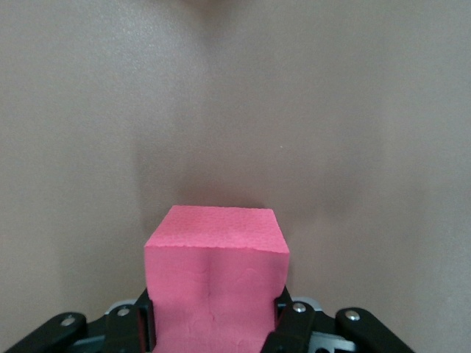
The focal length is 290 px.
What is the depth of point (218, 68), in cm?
16.0
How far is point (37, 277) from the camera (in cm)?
17.3
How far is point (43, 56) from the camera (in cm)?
15.4
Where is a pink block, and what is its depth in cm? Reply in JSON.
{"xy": [216, 260], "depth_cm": 11.5}
